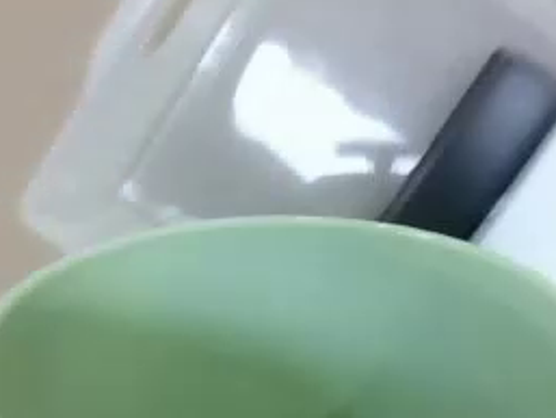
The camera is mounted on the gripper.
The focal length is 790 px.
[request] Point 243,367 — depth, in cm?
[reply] Close to 12.3 centimeters.
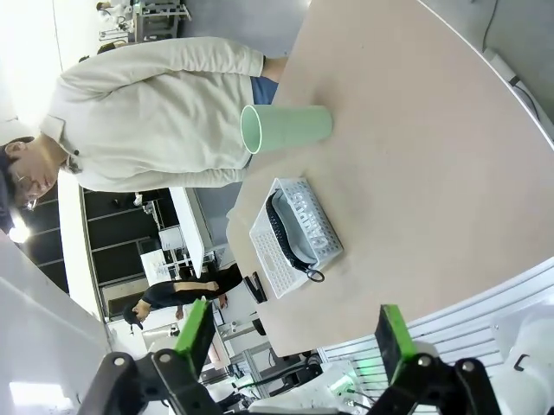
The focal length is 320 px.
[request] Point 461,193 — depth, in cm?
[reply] Close to 36.4 centimeters.
